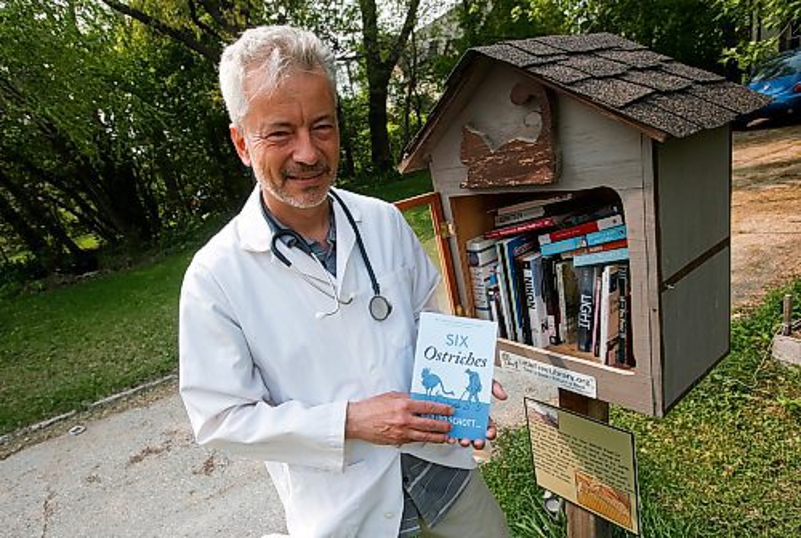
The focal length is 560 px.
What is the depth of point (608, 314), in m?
1.56
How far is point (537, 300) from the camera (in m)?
1.78
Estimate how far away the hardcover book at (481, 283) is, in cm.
183.6
